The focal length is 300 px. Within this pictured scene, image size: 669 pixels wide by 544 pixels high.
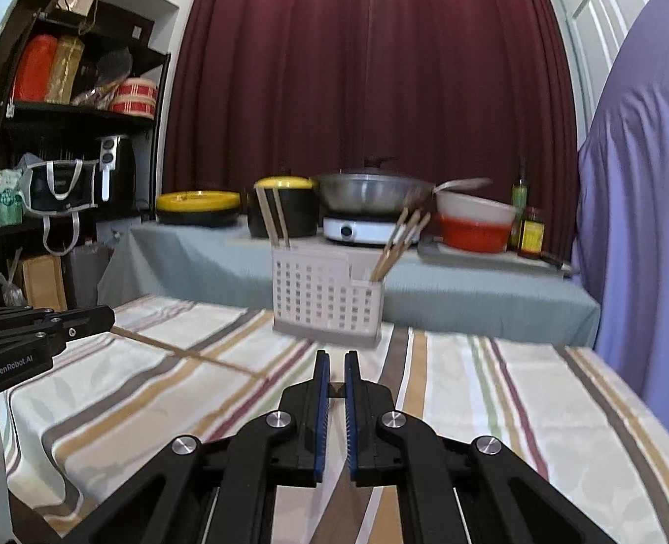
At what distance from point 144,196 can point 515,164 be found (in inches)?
59.86

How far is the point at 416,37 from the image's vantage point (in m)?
0.88

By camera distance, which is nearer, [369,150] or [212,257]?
[212,257]

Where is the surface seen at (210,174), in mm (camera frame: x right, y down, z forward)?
(-564, -448, 1260)

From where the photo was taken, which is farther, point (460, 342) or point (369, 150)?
point (369, 150)

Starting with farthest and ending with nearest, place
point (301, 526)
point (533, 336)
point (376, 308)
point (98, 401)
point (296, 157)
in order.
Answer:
point (296, 157) → point (533, 336) → point (376, 308) → point (98, 401) → point (301, 526)

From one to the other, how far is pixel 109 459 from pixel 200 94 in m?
1.47

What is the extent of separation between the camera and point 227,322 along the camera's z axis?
540 millimetres

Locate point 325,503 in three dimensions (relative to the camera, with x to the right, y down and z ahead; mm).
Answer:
(-7, 180, 187)

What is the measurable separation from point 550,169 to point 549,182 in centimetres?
4.4

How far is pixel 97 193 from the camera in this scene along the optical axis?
2.672 ft

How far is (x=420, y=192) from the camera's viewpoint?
2.210 ft

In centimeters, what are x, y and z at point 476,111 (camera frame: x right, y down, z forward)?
(52.1, -59.9, 91.9)

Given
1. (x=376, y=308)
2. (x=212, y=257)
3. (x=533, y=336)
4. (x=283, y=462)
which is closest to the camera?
(x=283, y=462)

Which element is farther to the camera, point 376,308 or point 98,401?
point 376,308

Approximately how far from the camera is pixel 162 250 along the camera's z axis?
31.38 inches

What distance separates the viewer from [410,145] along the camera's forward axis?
1.02 m

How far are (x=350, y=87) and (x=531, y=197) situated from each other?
805mm

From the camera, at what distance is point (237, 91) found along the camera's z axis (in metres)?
1.15

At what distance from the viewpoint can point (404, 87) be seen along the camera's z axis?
3.154ft

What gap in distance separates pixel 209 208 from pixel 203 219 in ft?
0.12

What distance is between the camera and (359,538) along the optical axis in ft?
0.50

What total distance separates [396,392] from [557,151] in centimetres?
92.5
